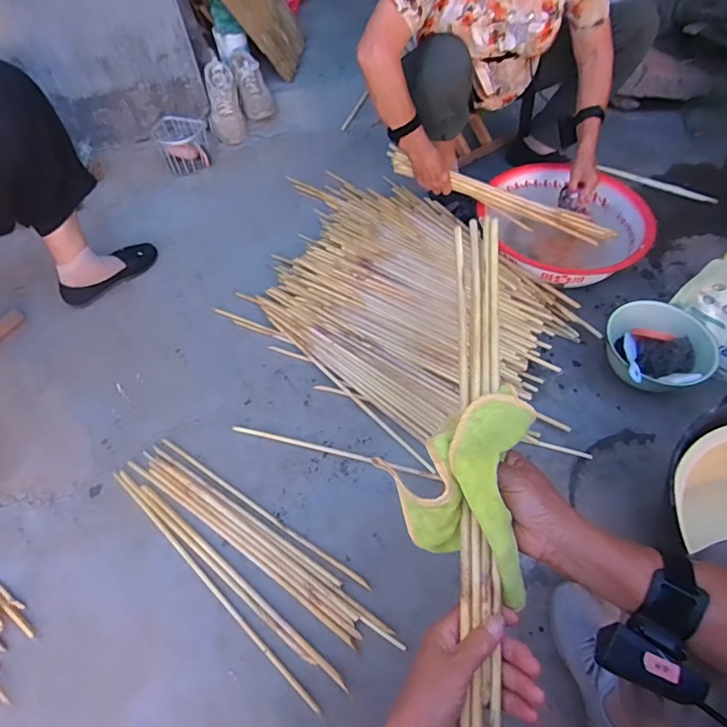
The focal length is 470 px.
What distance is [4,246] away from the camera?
122.7 centimetres

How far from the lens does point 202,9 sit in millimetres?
1410

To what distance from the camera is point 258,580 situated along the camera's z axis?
2.453 feet

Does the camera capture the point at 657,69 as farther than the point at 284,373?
Yes

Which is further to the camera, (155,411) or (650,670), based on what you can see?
(155,411)

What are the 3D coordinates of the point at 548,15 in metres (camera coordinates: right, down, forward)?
(0.364, -0.683, 0.923)

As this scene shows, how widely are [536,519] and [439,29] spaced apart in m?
0.95

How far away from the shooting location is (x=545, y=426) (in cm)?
85.8

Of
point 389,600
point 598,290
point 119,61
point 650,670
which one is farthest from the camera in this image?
point 119,61

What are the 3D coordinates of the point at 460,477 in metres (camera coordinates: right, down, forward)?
(0.083, 0.098, 0.401)

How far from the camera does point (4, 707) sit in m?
0.67

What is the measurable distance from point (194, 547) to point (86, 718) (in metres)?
0.25

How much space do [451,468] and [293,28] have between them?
1.65 metres

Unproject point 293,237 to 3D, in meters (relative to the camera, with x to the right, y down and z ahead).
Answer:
(-0.174, -0.313, 1.185)

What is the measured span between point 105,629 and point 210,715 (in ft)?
0.69

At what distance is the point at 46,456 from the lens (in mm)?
890

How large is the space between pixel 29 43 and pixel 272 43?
2.018ft

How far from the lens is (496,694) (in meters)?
0.37

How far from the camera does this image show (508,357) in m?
0.88

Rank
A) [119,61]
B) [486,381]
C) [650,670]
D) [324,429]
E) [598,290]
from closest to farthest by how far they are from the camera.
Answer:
[650,670] < [486,381] < [324,429] < [598,290] < [119,61]

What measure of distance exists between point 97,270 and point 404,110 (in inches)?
28.68

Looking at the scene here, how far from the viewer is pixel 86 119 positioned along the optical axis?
1336 millimetres

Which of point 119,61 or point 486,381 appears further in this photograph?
point 119,61
